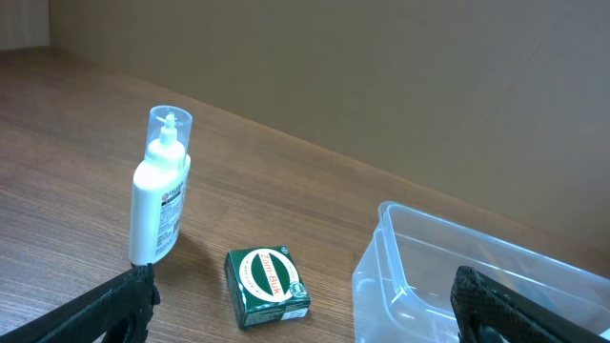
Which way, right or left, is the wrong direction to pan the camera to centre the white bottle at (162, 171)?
right
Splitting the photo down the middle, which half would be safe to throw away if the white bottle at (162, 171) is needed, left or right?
right
